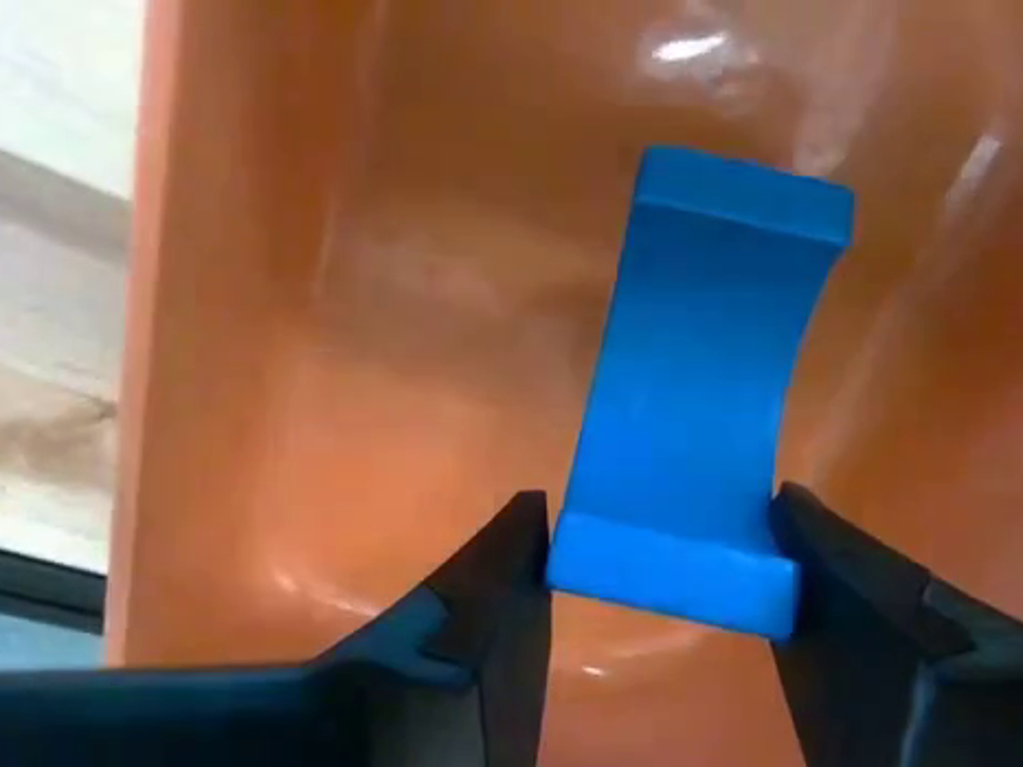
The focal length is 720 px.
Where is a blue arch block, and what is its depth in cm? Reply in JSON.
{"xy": [740, 227], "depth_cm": 10.1}
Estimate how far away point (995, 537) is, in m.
0.13
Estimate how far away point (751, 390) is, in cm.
10.4
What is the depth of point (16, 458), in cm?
15.3
